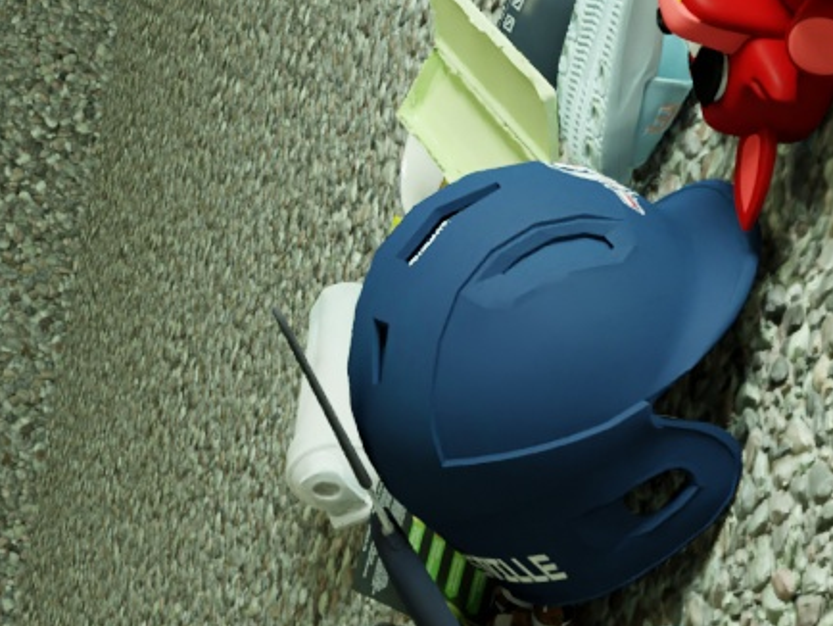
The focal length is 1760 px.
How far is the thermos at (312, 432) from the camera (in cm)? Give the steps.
Opposite edges: (334, 285), (334, 529)
Real span across the view ~ 20.7 cm
Span in pixels = 529 - 285 = 244 px
Depth = focal length * real span / span in pixels = 1760 * 20.7 / 244 = 149.3 cm
